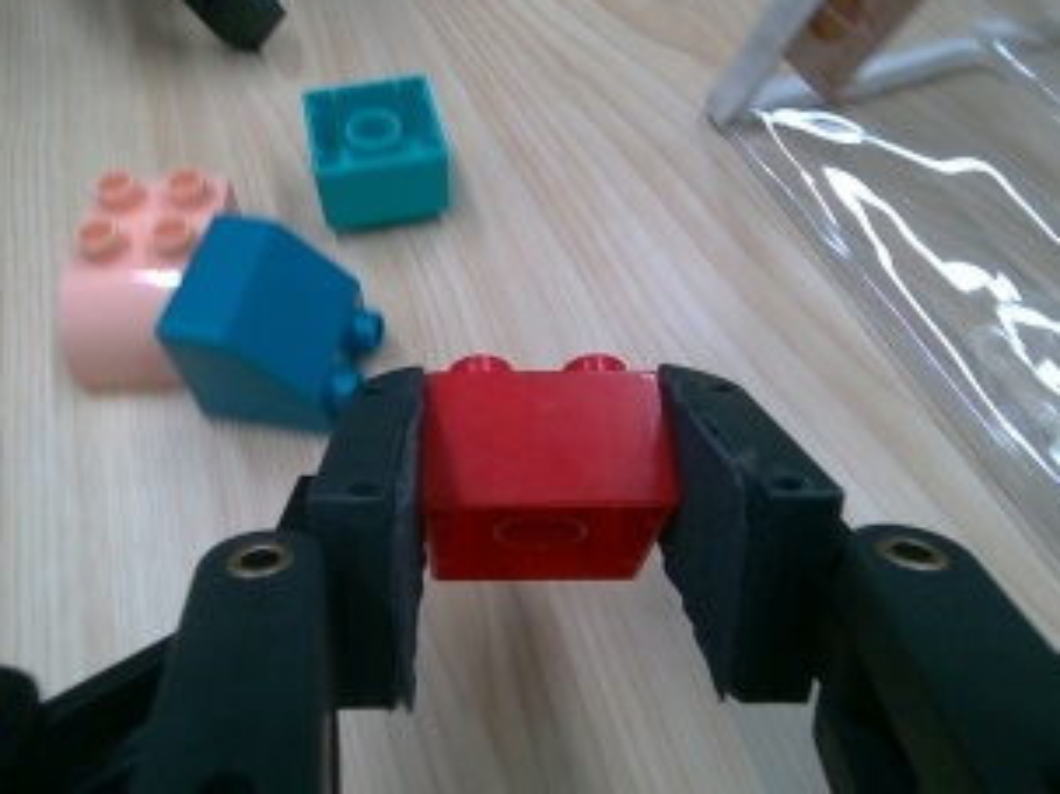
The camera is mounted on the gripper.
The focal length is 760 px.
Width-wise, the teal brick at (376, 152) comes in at 3.2cm.
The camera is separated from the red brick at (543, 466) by 9.0cm.
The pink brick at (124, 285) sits 15.9cm from the camera.
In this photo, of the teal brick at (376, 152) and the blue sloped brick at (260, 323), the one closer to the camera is the blue sloped brick.
